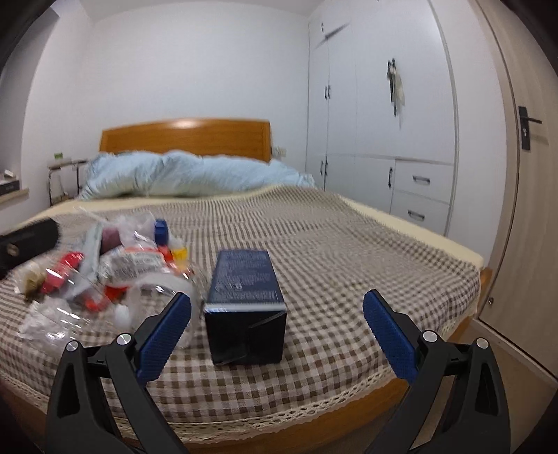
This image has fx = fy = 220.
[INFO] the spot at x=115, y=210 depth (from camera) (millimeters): 703
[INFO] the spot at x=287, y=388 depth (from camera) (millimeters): 143
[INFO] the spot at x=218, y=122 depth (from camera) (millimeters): 1820
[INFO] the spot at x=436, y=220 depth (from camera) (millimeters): 891
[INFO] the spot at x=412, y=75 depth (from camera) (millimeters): 805
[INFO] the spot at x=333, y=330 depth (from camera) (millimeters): 199
